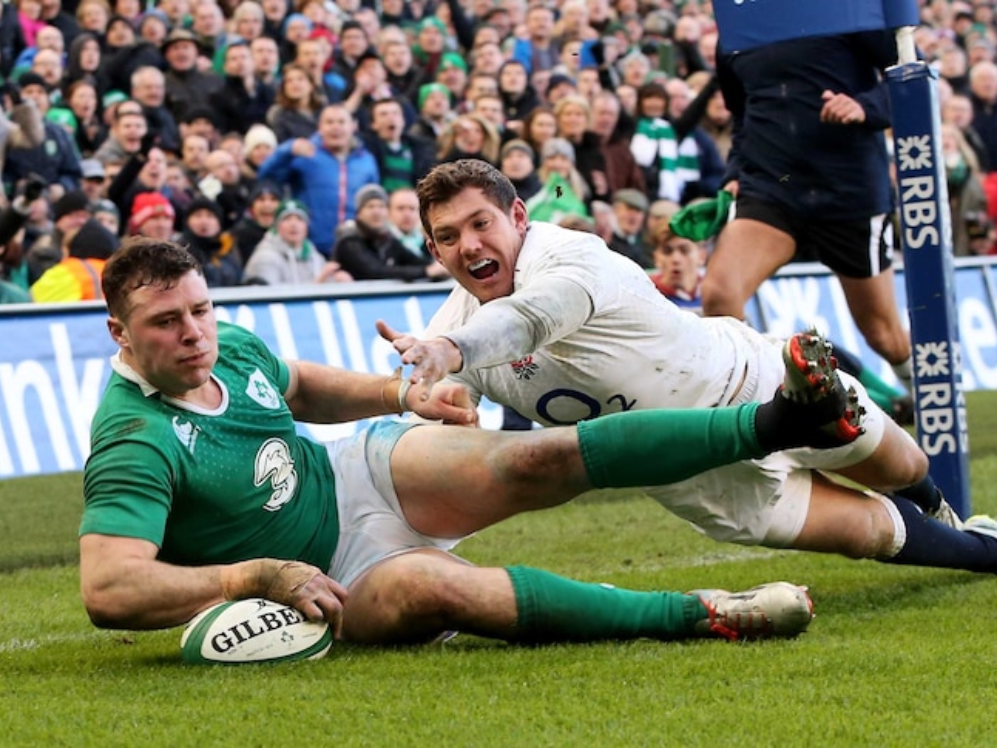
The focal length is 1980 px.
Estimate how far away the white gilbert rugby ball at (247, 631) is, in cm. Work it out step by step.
Edge pixels: (181, 638), (331, 630)
Real span ≈ 37.5 cm
Span in the image = sqrt((331 - 181)^2 + (638 - 630)^2) = 150 px
Depth = focal length * real span / span in the image = 1980 * 37.5 / 150 = 495.0 cm
